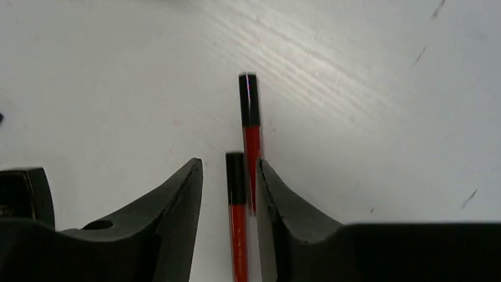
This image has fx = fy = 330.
> How much does the wrist need to advance for the fingertips to be even with the dark compact at [17, 193]? Measure in centimeters. Digits only.
4.3
> left shift needed to align gripper with the dark compact at [17, 193]?
Yes
